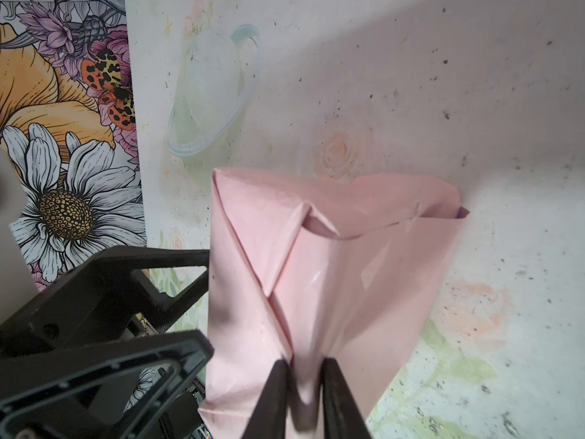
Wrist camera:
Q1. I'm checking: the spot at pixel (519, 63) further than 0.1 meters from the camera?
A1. yes

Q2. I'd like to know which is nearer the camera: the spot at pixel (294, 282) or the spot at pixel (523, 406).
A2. spot at pixel (294, 282)

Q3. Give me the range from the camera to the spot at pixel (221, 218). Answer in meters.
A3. 0.118

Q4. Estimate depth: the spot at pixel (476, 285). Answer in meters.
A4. 0.153

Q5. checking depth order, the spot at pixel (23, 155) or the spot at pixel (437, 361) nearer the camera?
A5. spot at pixel (437, 361)

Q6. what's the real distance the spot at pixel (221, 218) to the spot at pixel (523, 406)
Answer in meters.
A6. 0.209

